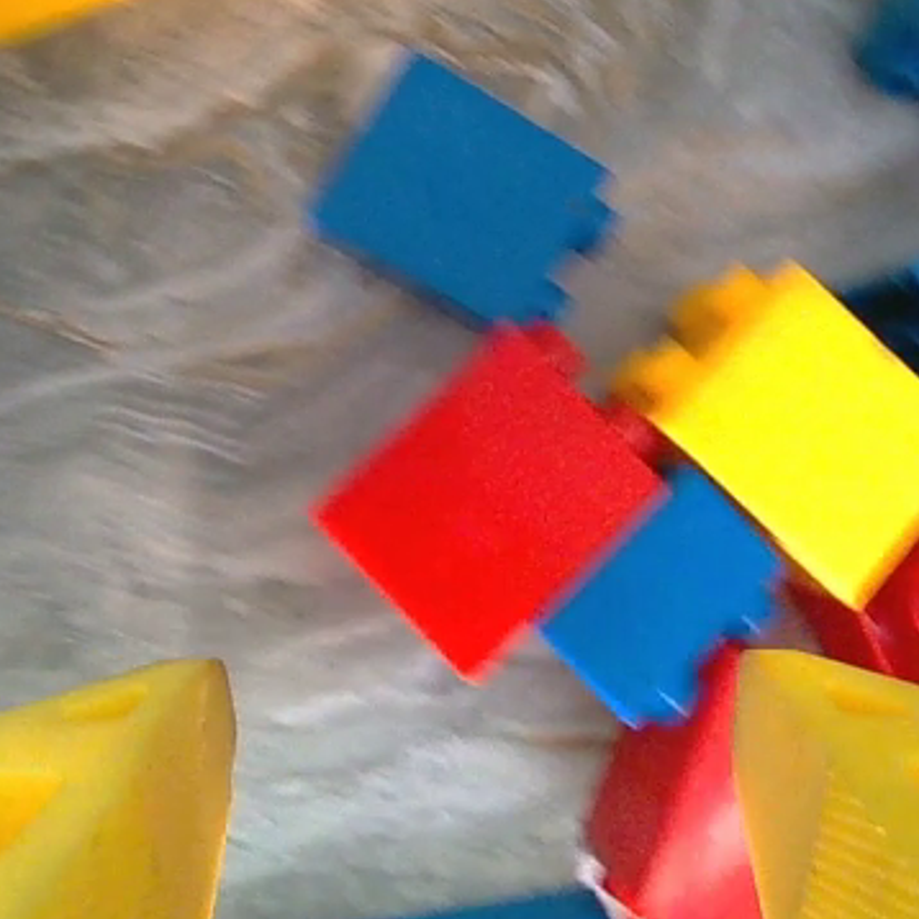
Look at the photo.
<question>right or left: where does the red brick at [658, 845] have to go to get to the blue brick at [458, 191]?
[a] right
[b] left</question>
<answer>b</answer>
<question>Image-space vertical direction needed to move the blue brick at [458, 191] onto the red brick at [658, 845]: up or down?
[a] up
[b] down</question>
<answer>b</answer>
